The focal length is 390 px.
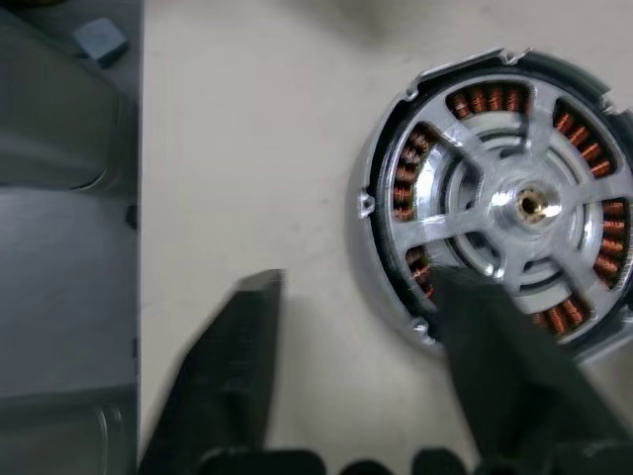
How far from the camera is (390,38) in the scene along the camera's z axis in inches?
5.23

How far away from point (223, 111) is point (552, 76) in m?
0.102

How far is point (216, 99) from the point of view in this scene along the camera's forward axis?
12.3 centimetres

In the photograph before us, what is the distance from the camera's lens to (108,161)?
266mm

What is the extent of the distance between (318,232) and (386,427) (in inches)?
2.40

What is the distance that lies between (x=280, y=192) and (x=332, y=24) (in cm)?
6.1

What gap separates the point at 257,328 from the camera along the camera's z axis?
7.5 cm

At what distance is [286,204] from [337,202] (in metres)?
0.016

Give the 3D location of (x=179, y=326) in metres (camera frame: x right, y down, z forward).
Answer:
(-0.039, 0.025, 0.112)

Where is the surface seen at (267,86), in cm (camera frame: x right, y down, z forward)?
(-1.5, -4.9, 12.6)

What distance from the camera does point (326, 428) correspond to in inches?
4.42

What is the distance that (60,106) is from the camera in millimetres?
230

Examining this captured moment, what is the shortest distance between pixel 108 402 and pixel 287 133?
0.748 feet

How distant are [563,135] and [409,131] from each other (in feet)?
0.160

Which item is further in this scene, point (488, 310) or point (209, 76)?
point (209, 76)

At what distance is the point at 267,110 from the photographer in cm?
12.5

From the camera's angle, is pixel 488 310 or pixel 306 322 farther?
pixel 306 322

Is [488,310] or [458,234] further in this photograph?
[458,234]

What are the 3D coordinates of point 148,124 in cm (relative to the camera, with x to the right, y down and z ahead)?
(-5.1, -3.5, 11.9)

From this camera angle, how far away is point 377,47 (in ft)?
0.432

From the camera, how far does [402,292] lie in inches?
4.34
